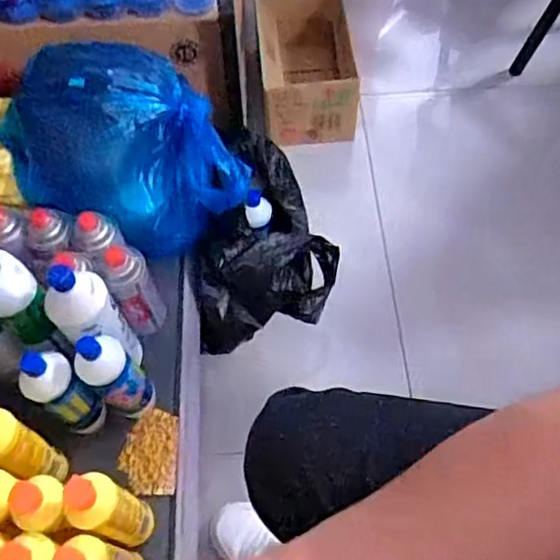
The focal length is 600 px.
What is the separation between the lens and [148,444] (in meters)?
0.845

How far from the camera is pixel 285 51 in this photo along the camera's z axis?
4.473 feet

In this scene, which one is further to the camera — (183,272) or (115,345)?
(183,272)

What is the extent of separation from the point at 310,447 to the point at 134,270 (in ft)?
1.223

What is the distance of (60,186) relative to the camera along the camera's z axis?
0.808 metres

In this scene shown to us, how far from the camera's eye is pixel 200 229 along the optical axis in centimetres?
91.2

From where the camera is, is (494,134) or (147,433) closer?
(147,433)

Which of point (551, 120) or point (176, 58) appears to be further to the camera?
point (551, 120)

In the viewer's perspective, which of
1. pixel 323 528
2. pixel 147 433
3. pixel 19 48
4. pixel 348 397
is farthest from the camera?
pixel 19 48

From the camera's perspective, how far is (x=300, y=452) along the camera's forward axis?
527mm

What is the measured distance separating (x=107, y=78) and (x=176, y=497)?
1.850 feet

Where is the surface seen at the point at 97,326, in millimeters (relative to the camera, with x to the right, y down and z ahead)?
(-221, 56, 731)

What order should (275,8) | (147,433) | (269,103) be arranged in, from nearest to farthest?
(147,433)
(269,103)
(275,8)

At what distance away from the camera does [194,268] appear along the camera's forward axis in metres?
0.927

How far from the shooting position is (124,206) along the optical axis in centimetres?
84.0

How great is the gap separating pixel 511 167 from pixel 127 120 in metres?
1.057

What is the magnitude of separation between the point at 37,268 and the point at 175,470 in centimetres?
33.0

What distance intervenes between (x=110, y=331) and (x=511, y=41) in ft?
4.049

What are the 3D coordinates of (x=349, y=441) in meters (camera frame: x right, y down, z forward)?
(0.058, 0.135, 0.520)

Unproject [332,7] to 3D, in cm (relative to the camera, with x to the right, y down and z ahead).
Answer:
(12.0, -61.8, 132.7)

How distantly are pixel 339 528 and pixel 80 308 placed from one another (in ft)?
1.379

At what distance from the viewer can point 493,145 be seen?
1.450 m

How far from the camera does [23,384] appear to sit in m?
0.705
